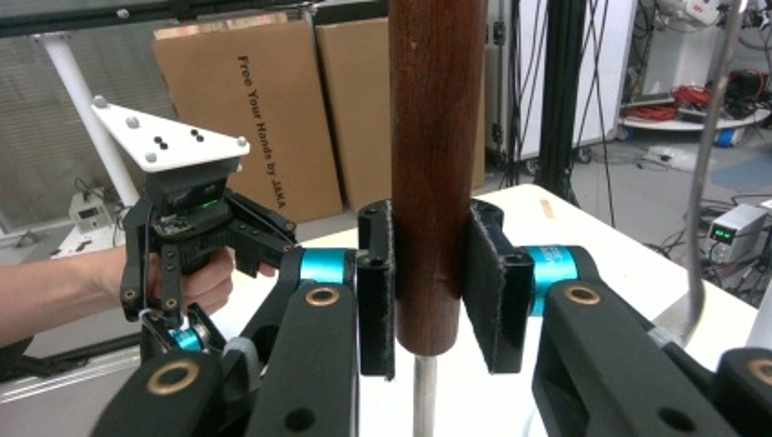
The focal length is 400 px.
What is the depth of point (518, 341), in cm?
7.9
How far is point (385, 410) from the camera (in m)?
0.330
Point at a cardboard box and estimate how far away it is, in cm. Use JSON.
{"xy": [239, 70], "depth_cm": 163.4}
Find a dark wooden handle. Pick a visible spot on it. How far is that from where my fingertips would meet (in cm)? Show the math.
Where the fingertips would meet: at (417, 240), depth ≈ 11.2 cm
Dark wooden handle: at (436, 26), depth ≈ 7.4 cm
Forward = object depth − fingertip depth = 7.4 − 11.2 = -3.8 cm
Right of the fingertips ≈ 0.0 cm
Down from the fingertips ≈ -4.2 cm
Total distance = √(forward² + right² + down²) = √((-3.8)² + 0.0² + (-4.2)²) = 5.7 cm
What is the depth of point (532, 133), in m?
2.017
